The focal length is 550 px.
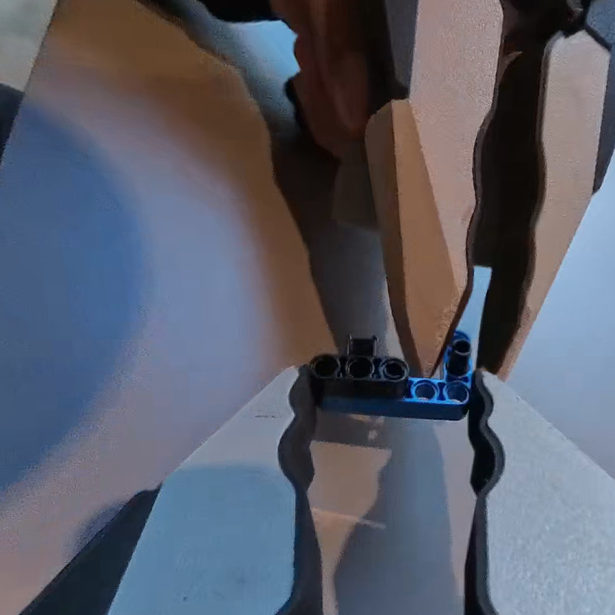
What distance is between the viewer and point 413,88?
13.4 cm

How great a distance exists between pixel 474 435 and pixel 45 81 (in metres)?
0.212

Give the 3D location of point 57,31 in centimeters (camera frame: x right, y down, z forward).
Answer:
(-9.3, -10.1, 26.5)

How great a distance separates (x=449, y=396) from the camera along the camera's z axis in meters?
0.131

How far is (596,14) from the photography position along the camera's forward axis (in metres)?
0.164

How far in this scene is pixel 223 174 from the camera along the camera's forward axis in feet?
0.773

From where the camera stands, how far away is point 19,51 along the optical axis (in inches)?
54.81

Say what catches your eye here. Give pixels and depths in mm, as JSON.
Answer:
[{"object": "black beam", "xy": [358, 368], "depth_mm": 140}, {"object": "short black pin", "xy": [460, 346], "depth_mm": 138}]

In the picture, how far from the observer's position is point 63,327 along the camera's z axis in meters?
0.184

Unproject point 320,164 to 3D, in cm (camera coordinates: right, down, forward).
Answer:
(0.9, -5.5, 25.1)

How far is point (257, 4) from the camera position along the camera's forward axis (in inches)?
10.21

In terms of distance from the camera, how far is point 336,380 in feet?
0.454
